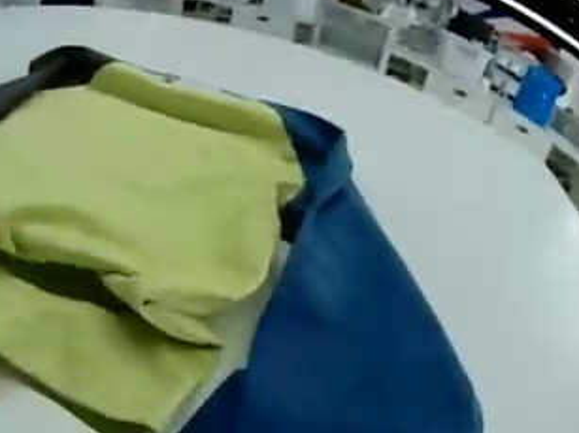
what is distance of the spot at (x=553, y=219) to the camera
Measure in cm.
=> About 47.7 cm
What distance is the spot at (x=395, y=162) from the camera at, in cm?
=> About 39.6 cm
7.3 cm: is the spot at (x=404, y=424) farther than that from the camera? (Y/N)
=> Y
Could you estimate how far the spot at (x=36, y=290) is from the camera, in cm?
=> About 14.1 cm
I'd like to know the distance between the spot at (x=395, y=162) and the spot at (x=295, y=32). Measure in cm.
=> About 204.7 cm
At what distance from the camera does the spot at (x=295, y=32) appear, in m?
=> About 2.169 m
